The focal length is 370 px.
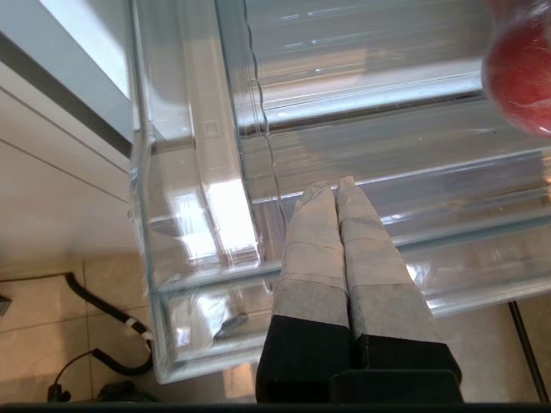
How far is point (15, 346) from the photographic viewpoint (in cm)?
107.3

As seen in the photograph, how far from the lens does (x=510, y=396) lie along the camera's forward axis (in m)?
0.933

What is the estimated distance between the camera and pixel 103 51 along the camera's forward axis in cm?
23.2

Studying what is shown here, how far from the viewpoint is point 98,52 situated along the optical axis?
23.2cm

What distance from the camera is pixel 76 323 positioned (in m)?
1.073

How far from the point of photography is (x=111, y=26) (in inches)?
8.41

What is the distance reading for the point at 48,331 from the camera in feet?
3.523

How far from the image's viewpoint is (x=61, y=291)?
3.558 feet
